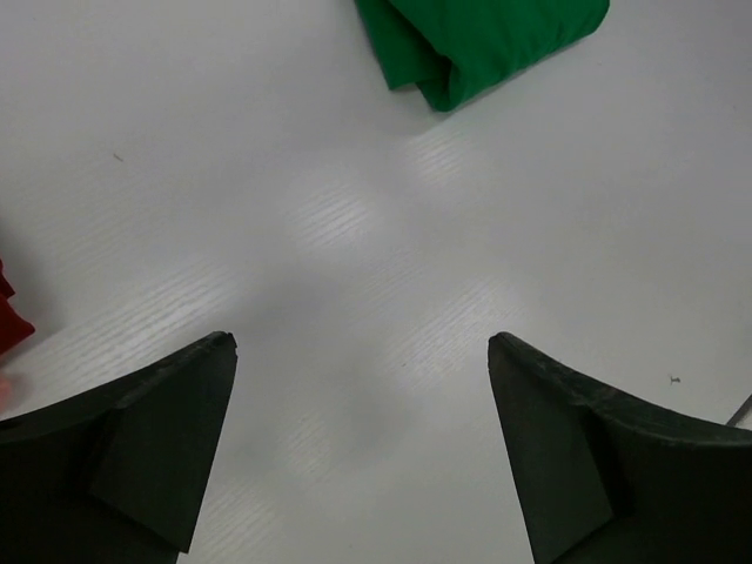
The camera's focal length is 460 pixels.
The gap from the gripper tips to the green cloth seen at (x=452, y=47) is around 23.9cm.
Measured along the approach axis, the fingertips are short of the red cloth seen at (x=14, y=329) by 4.5cm.
The lateral move that lines the hand up with the red cloth seen at (x=14, y=329) is 17.5cm left.
